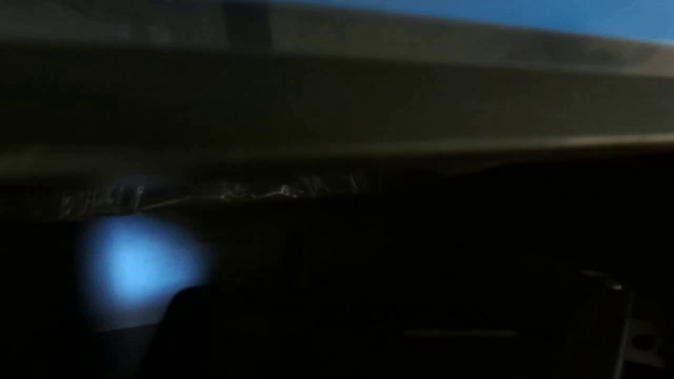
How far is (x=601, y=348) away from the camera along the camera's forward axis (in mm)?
83

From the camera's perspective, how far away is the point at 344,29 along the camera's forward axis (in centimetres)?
6.3

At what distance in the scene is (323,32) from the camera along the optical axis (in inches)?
2.42
